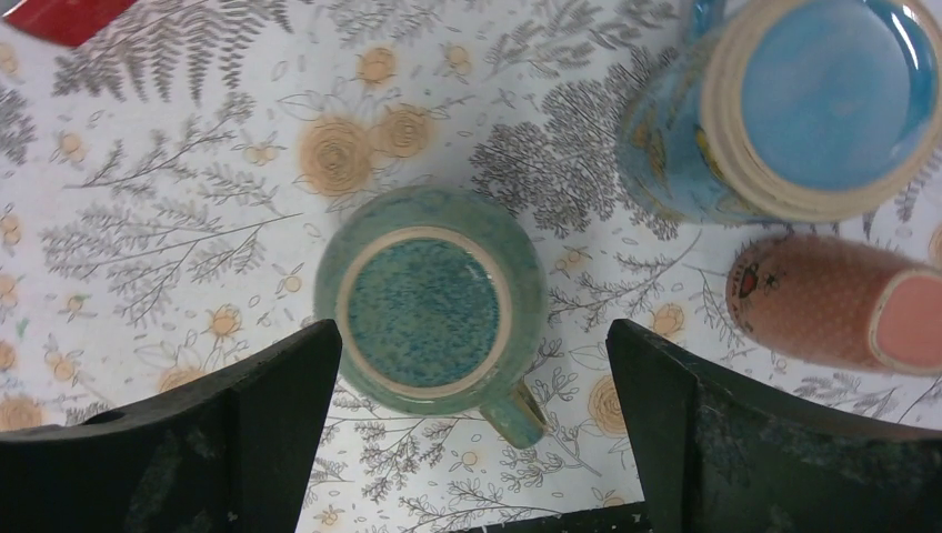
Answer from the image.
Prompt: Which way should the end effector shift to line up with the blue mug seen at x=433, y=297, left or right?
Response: The blue mug seen at x=433, y=297? left.

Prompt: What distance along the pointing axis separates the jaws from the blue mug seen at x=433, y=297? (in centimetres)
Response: Approximately 3.4 cm.

